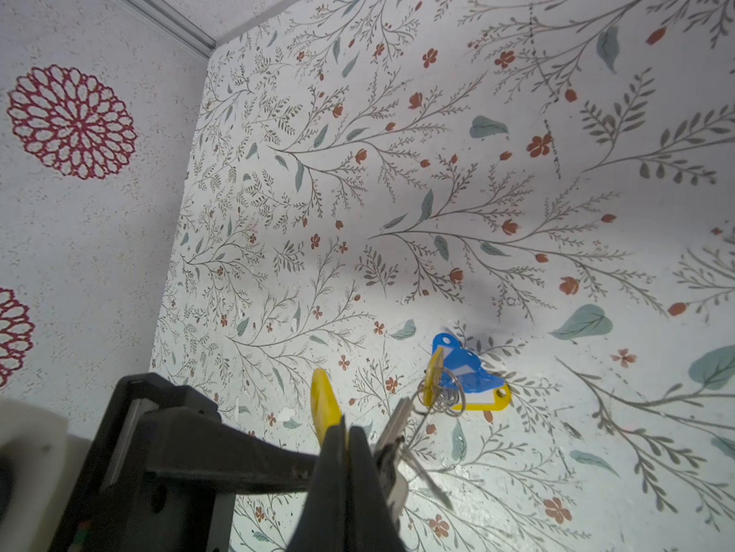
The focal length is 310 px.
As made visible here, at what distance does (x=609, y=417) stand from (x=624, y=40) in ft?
0.768

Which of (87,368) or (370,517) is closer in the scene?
(370,517)

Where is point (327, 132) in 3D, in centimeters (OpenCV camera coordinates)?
(-5.1, -16.6, 37.3)

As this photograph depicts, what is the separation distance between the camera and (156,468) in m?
0.094

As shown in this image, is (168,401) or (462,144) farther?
(462,144)

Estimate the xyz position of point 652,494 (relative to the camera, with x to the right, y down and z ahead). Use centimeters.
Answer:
(16.2, 11.6, 19.1)

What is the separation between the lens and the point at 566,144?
232 mm

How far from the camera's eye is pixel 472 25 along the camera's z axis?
0.282 meters

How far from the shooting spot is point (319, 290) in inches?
13.87

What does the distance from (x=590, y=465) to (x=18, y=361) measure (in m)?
0.782

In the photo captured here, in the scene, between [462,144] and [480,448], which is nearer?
[480,448]

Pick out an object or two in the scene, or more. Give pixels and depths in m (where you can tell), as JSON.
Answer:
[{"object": "yellow key", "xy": [326, 406], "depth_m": 0.114}, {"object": "grey keyring", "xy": [462, 397]}, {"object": "blue key", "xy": [457, 363], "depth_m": 0.246}]

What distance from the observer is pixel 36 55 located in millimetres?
443

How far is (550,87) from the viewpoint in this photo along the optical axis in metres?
0.241

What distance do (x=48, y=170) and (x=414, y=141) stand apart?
1.994ft

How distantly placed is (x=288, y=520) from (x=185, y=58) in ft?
2.584

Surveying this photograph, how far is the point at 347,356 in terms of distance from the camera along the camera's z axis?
0.320m

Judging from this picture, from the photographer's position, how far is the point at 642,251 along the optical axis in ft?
0.668
